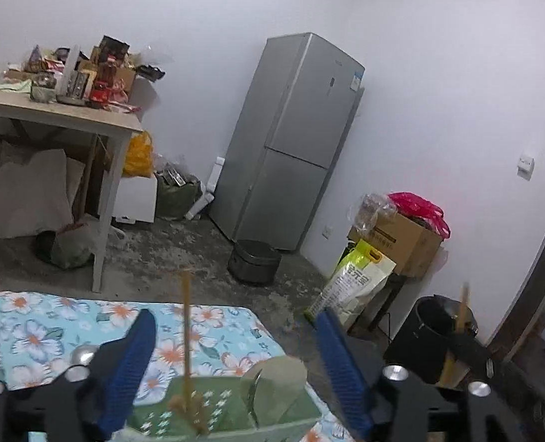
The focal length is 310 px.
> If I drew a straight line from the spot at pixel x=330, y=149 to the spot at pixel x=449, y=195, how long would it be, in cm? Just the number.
98.3
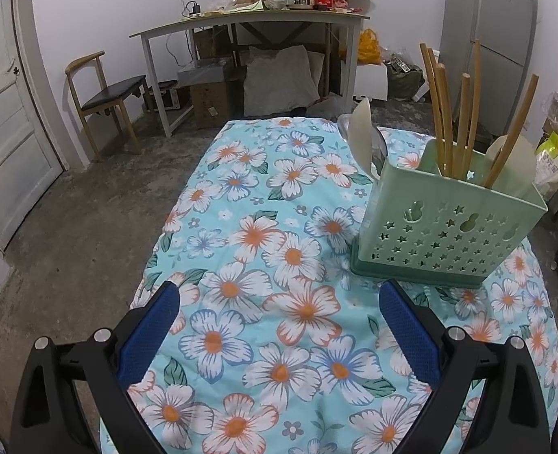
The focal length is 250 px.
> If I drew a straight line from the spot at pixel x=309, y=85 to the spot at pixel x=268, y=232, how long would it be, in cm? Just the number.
153.8
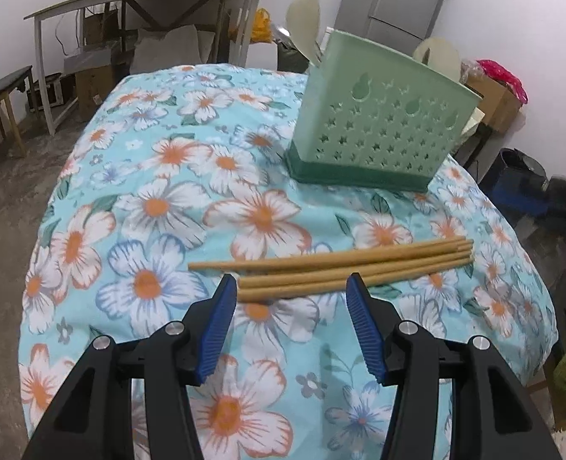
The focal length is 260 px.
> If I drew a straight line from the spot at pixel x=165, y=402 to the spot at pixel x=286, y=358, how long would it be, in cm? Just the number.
9.3
